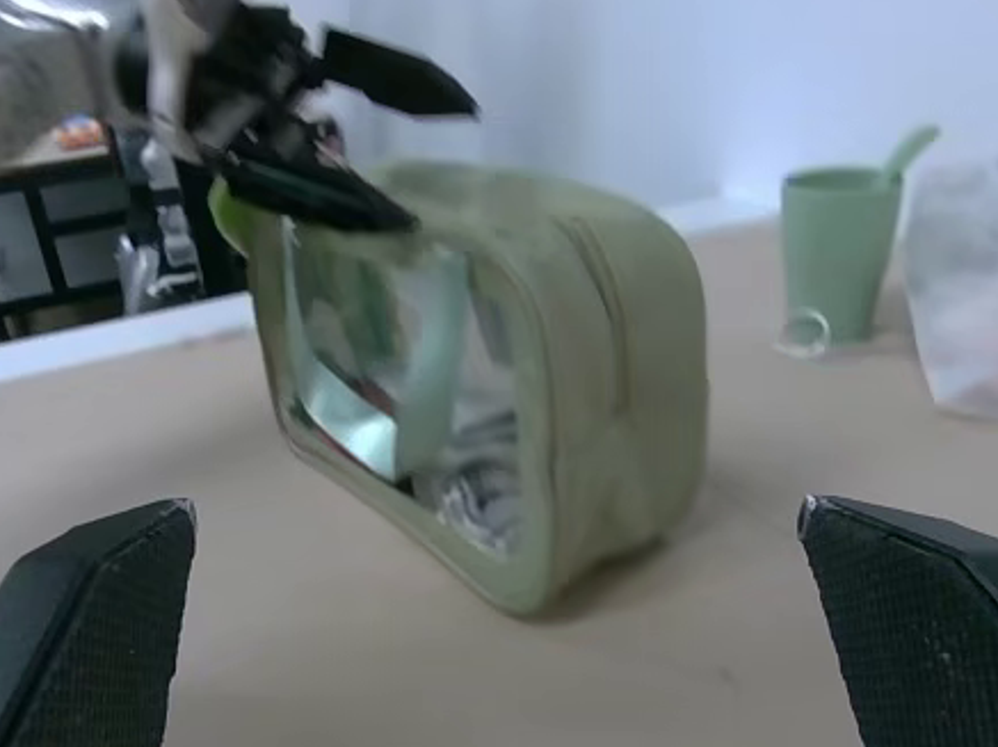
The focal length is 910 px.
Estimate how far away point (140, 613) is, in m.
0.08
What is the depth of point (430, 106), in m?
0.41
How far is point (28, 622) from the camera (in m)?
0.07
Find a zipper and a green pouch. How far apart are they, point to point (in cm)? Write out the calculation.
Zipper: at (583, 238), depth: about 31.6 cm
Green pouch: at (492, 371), depth: about 33.0 cm
Offset across the image: about 5.5 cm
Depth offset = 33.0 - 31.6 = 1.4 cm
Distance = sqrt(offset across the image^2 + depth offset^2) = sqrt(5.5^2 + 1.4^2) = 5.7 cm
